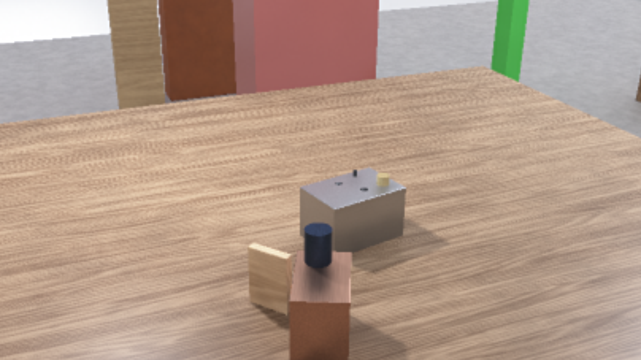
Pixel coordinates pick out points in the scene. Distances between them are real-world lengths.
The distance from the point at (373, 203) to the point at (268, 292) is 16.5 cm.
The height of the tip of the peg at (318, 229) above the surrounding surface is 3.2 cm.
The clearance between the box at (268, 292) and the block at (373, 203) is 10.3 cm.
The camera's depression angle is 25 deg.
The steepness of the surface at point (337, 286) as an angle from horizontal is 0 deg.
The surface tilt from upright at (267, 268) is 0 deg.
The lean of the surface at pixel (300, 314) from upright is 0 deg.
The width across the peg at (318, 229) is 2.5 cm.
